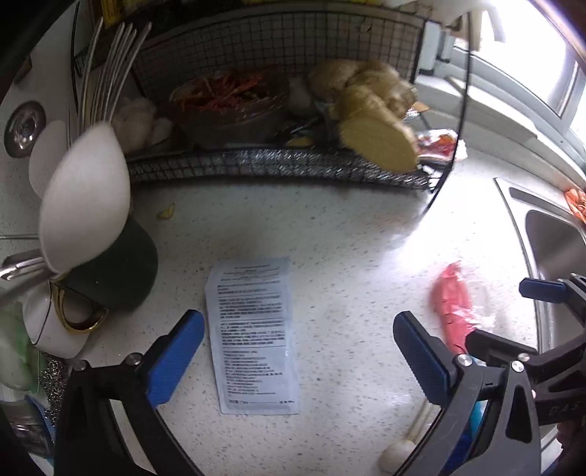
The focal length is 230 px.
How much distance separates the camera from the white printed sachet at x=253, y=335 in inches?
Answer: 5.5
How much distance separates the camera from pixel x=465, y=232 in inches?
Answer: 6.8
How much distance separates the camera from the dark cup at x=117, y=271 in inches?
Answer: 4.7
